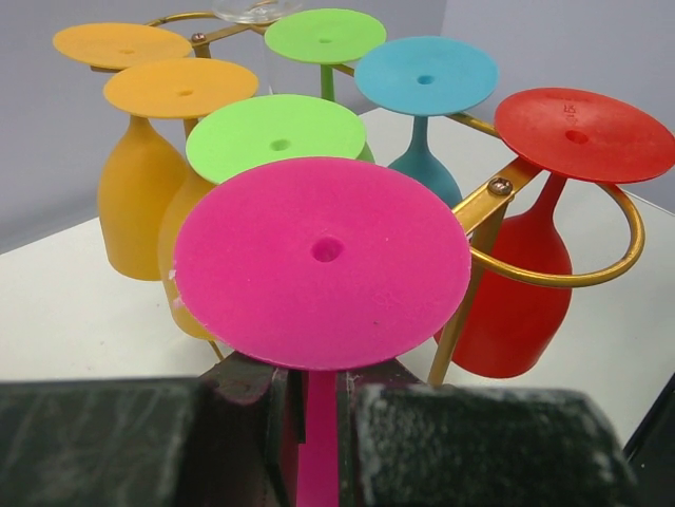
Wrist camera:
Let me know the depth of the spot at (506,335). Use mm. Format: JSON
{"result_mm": 245}
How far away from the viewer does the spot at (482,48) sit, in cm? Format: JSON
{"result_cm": 89.2}
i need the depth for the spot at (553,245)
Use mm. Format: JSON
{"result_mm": 228}
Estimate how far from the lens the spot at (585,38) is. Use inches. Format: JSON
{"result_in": 28.8}
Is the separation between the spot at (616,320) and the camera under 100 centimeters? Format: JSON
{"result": true}
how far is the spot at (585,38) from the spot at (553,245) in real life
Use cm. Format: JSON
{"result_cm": 71.0}
